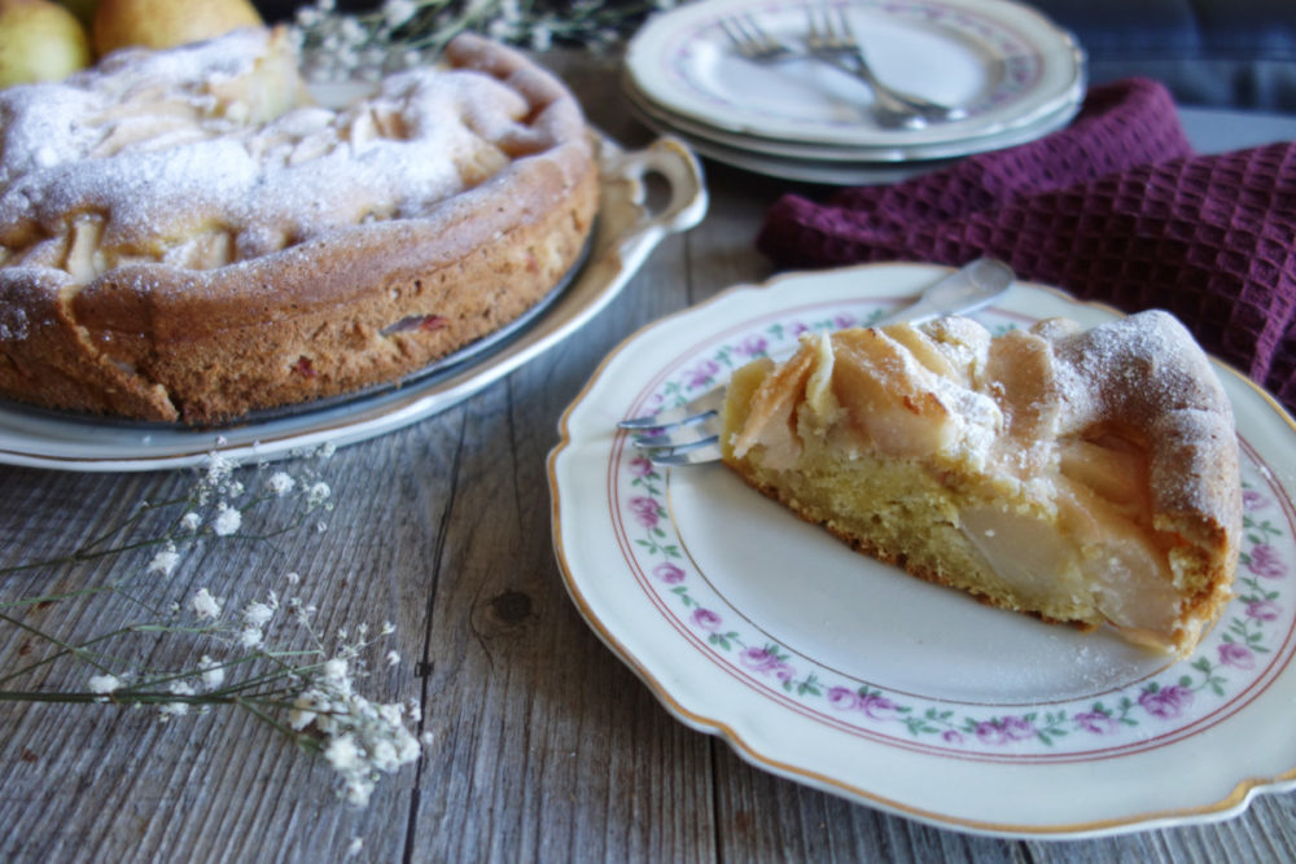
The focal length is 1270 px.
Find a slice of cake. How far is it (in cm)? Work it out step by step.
Location: (1014, 464)
Edge pixels: (726, 402), (1239, 514)
Apparent span = sqrt((1239 - 726)^2 + (514 - 402)^2) = 525 px
Actual span: about 13.2 cm
Distance = focal length * actual span / apparent span = 1270 * 13.2 / 525 = 31.9 cm
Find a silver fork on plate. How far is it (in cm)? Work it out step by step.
Location: (703, 409)
Edge pixels: (640, 448), (1010, 270)
Apparent span = sqrt((1010 - 640)^2 + (448 - 270)^2) = 411 px
Actual span: about 11.5 cm
Distance = focal length * actual span / apparent span = 1270 * 11.5 / 411 = 35.5 cm
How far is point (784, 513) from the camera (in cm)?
34.1
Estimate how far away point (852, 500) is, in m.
0.334
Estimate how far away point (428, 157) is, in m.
0.388
